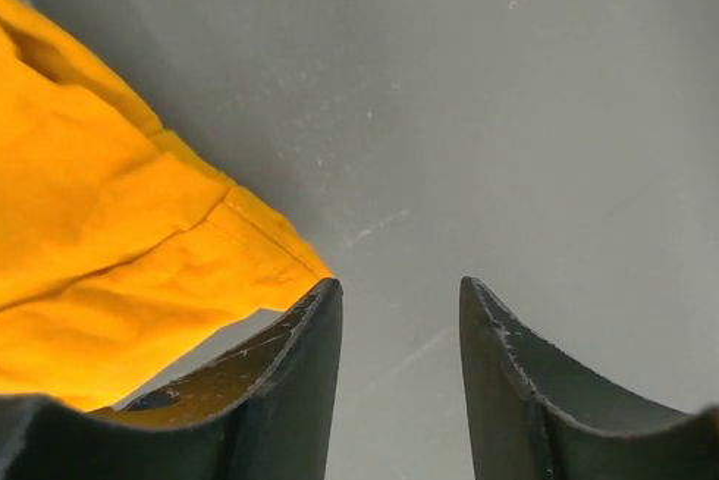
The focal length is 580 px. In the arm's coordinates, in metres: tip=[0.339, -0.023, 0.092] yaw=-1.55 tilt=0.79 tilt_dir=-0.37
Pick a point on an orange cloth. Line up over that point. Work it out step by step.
Orange cloth: at (101, 251)
Going straight down, the gripper lands at: (329, 236)
Gap right in the image ~ -0.072 m
Gap up in the image ~ 0.007 m (measured parallel to the ground, though from here the point appears below the landing spot)
Image right, in the arm's axes = (cos(yaw), sin(yaw)) = (cos(-1.55), sin(-1.55)) = (0.021, -1.000)
Image up, in the arm's axes = (-sin(yaw), cos(yaw)) = (1.000, 0.021)
Move = gap right * image right + gap up * image up = -0.072 * (0.021, -1.000) + 0.007 * (1.000, 0.021) = (0.005, 0.072) m
Target = tip + move = (0.339, -0.023) + (0.005, 0.072) = (0.344, 0.049) m
Distance to move = sqrt(0.005**2 + 0.072**2) = 0.072 m
Lined up already (within 0.02 m)? 0.072 >= 0.02, so no
